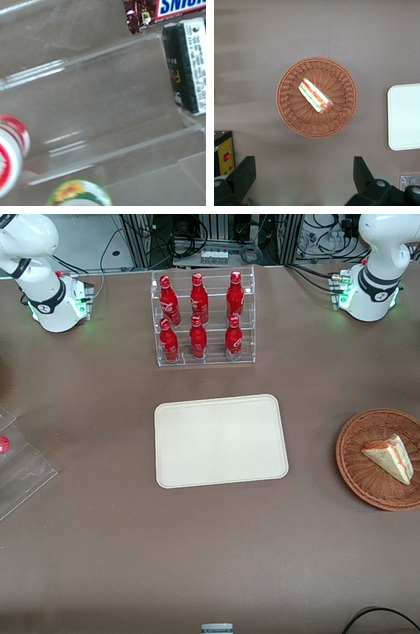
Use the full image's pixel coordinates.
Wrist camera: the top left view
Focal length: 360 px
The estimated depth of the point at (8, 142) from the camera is 260 mm.
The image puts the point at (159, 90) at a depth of 415 mm.
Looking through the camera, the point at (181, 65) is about 295 mm away.
